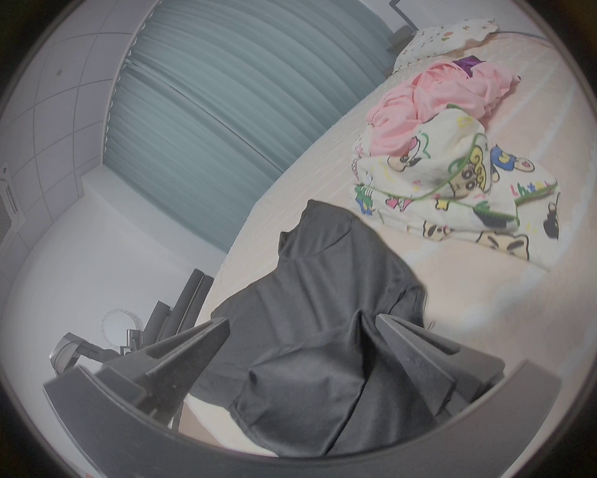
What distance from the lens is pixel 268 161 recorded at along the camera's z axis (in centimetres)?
149.3

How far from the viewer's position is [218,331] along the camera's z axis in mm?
75

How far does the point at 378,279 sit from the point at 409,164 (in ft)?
0.377

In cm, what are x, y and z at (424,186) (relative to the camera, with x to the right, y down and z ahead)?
(12.2, -5.1, 12.7)

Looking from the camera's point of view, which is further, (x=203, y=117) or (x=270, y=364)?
(x=203, y=117)

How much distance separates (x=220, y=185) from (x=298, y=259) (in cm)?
180.8

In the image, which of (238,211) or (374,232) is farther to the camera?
(238,211)

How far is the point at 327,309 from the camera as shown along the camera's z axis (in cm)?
17.2

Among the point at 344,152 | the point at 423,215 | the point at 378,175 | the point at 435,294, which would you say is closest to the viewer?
the point at 435,294

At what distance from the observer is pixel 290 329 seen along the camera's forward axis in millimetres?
199

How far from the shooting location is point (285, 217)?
0.503 meters

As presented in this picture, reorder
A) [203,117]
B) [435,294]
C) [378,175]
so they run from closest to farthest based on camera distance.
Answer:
[435,294], [378,175], [203,117]

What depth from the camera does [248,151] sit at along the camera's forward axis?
4.702 feet

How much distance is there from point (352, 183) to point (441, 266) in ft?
0.784

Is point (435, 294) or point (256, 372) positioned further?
point (256, 372)

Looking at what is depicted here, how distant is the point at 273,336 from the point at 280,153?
5.116 ft

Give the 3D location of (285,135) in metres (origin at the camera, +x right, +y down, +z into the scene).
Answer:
(-0.111, -0.946, 1.320)

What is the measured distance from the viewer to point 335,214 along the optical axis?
10.65 inches

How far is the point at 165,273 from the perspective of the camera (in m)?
1.730

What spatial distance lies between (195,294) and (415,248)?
230.7 centimetres

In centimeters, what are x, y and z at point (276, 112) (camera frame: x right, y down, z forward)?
(-19.1, -111.2, 118.0)

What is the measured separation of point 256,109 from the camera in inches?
45.89

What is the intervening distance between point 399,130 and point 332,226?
0.170 metres
